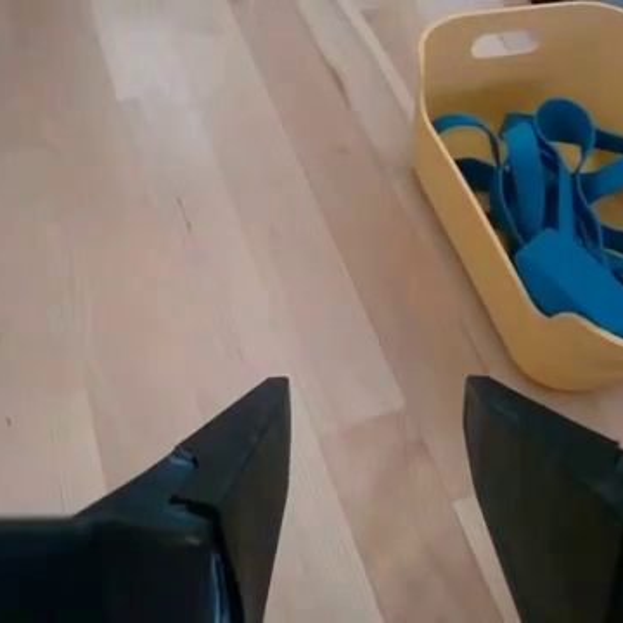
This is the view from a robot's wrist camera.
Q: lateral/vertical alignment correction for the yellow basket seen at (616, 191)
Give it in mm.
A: Right 162 millimetres; up 5 millimetres
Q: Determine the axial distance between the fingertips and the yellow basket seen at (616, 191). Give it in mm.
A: 236 millimetres
